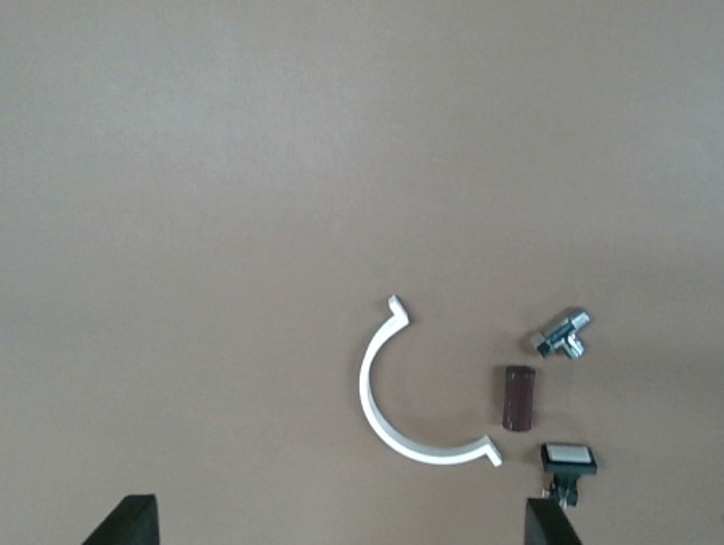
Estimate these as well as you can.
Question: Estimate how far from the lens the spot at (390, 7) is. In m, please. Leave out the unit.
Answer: 0.583

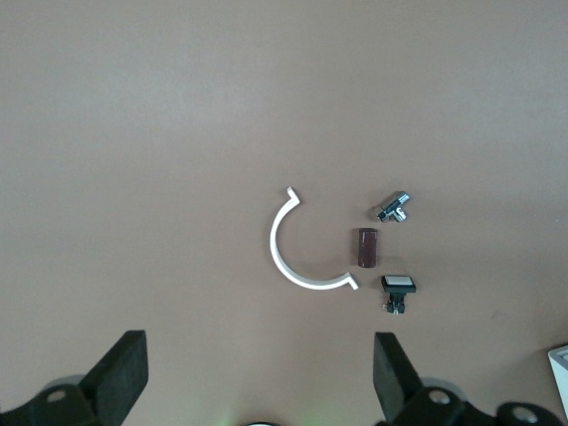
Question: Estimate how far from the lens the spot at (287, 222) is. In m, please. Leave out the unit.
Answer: 0.645

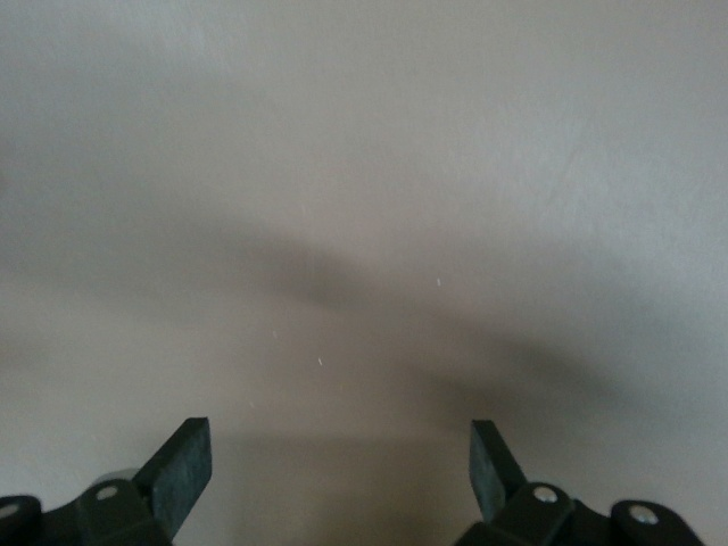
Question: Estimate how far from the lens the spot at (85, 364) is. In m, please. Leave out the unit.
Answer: 0.298

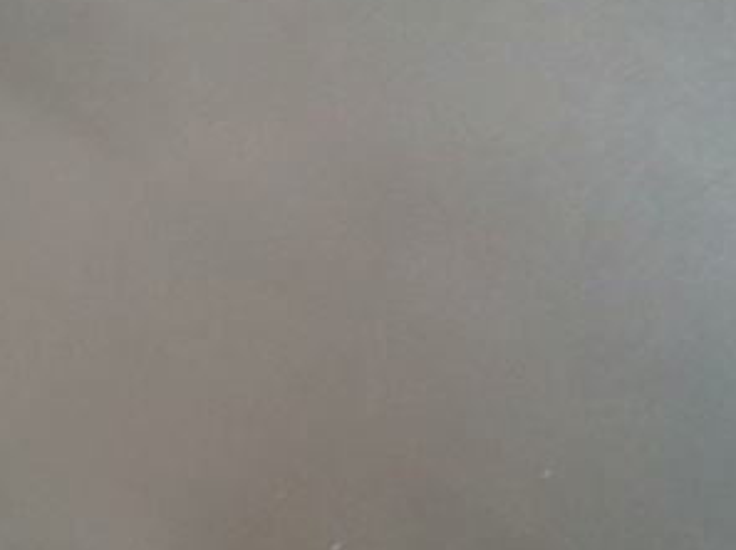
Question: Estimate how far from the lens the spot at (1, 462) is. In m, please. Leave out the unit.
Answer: 0.398

